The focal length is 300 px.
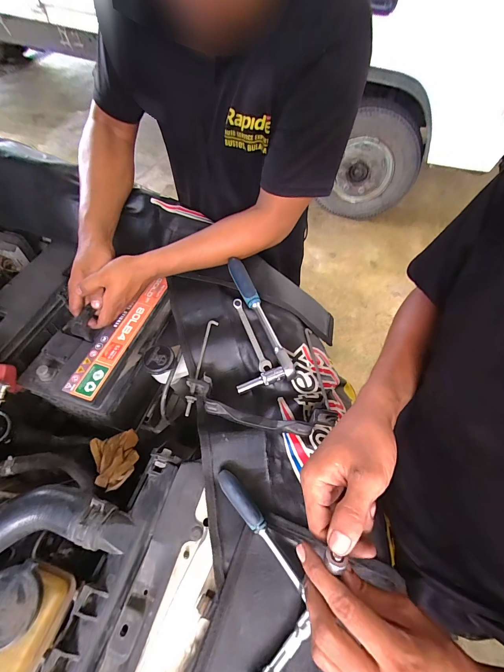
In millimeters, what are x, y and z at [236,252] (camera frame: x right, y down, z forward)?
(-28, -147, 524)

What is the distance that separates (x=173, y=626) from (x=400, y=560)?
35.6 cm

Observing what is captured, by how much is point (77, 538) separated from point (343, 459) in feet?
1.036

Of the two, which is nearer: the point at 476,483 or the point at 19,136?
the point at 476,483

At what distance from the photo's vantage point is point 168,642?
12.45 inches

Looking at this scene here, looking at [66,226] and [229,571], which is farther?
[66,226]

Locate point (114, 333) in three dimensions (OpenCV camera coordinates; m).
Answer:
(-0.247, -0.004, 0.534)

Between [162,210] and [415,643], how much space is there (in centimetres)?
65.6

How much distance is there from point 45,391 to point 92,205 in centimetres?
31.1

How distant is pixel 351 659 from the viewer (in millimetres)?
207

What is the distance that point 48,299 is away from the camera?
55.4 centimetres

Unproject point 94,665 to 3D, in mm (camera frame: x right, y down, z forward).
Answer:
(-157, 330, 297)

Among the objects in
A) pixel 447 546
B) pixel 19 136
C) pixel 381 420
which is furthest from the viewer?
pixel 19 136

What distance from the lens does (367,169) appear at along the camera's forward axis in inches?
89.32

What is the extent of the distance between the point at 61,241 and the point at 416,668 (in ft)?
2.458

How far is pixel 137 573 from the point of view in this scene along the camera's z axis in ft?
1.119

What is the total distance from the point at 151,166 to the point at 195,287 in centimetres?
183.3

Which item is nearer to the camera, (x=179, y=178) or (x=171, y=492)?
(x=171, y=492)

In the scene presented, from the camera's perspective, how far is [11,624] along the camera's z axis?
0.289m

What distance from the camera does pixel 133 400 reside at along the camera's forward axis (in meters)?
0.599

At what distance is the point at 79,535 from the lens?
340mm

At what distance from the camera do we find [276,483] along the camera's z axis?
1.337 ft

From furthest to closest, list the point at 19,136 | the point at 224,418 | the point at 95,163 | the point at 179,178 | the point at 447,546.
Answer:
1. the point at 19,136
2. the point at 179,178
3. the point at 95,163
4. the point at 224,418
5. the point at 447,546
